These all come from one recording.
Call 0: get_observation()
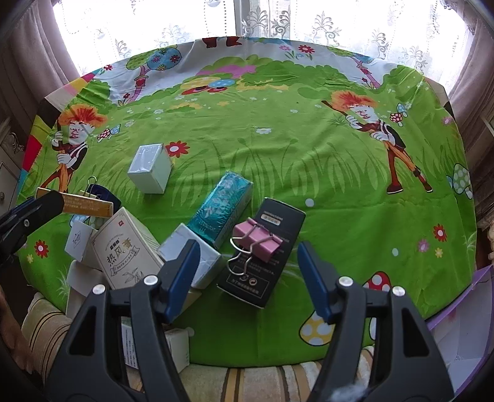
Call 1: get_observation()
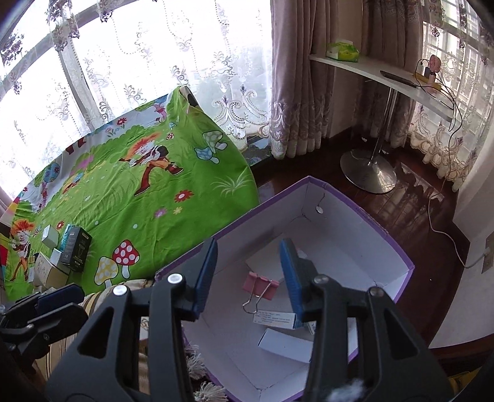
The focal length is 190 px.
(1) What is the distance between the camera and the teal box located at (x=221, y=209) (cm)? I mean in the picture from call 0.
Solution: 16.9 centimeters.
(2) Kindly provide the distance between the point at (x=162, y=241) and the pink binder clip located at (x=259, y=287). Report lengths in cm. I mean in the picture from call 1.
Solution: 17.3 centimeters.
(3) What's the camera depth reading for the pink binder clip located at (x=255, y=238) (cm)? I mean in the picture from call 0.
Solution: 13.1 centimeters.
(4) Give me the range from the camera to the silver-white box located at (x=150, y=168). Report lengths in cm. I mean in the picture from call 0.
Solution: 18.0 centimeters.
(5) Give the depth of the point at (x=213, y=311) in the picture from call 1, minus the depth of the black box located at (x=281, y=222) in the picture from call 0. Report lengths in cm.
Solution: 14.1 centimeters.
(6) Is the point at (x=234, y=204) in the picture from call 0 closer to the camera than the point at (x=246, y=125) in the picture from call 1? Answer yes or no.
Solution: Yes.
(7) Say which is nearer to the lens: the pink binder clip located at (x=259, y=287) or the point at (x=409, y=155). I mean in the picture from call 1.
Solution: The pink binder clip located at (x=259, y=287).
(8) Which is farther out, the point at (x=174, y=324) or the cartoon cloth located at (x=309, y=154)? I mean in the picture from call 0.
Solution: The cartoon cloth located at (x=309, y=154).
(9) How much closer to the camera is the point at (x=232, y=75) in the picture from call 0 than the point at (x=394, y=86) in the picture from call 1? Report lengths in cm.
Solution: 7.4 centimeters.
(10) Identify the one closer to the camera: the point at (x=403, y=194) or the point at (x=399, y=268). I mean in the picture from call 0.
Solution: The point at (x=399, y=268).
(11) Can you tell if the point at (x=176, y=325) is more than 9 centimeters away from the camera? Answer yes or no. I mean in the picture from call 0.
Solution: Yes.
